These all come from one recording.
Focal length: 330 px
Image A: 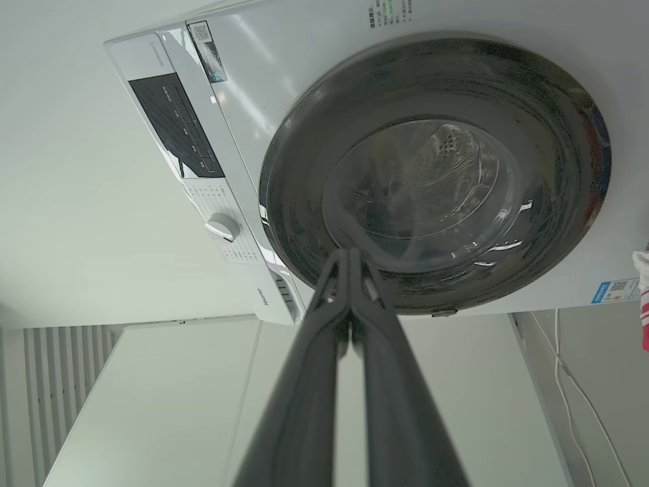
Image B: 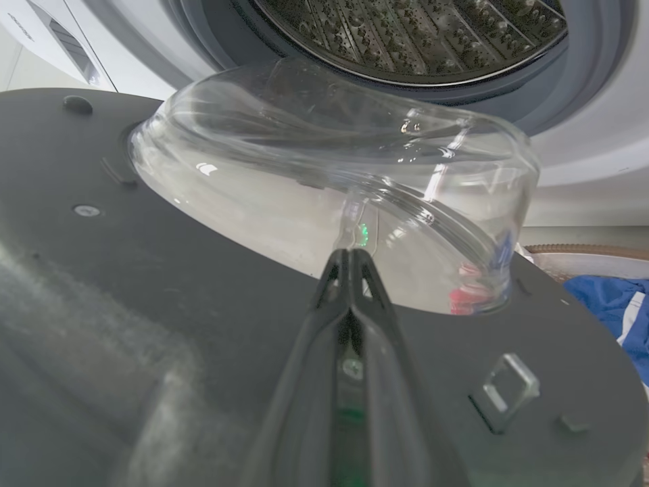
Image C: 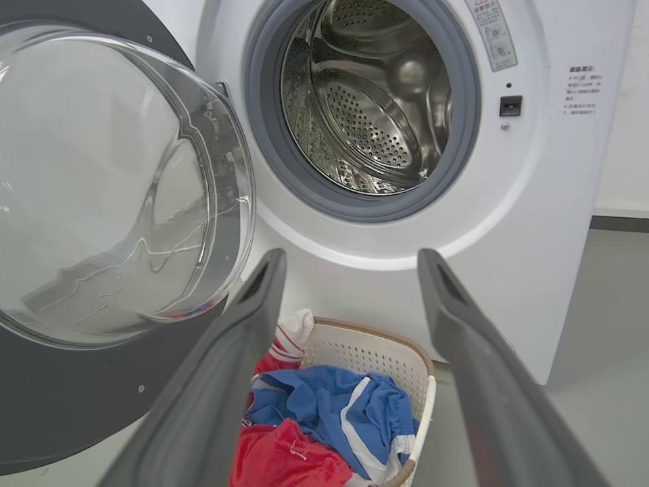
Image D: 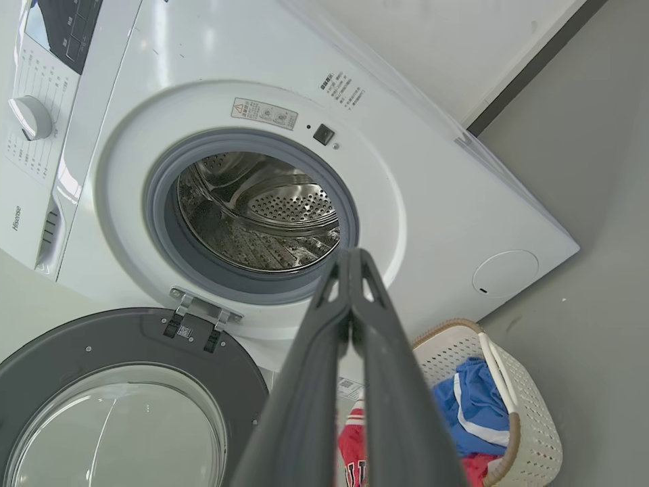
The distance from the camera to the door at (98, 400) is fifty-one centimetres.
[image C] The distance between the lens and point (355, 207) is fifty-three centimetres.
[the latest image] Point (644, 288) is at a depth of forty-four centimetres.
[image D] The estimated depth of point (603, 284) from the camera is forty-nine centimetres.
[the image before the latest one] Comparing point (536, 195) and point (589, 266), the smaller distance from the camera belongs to point (536, 195).
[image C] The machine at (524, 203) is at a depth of thirty-nine centimetres.
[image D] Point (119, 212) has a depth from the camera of fifty-four centimetres.
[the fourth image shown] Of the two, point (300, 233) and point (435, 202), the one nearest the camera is point (435, 202).
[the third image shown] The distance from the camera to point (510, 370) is seven centimetres.
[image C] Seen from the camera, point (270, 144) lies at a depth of fifty-five centimetres.
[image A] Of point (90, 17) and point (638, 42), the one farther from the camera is point (90, 17).
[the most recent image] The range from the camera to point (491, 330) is sixty-four centimetres.
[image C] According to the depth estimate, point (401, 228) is fifty-one centimetres from the camera.
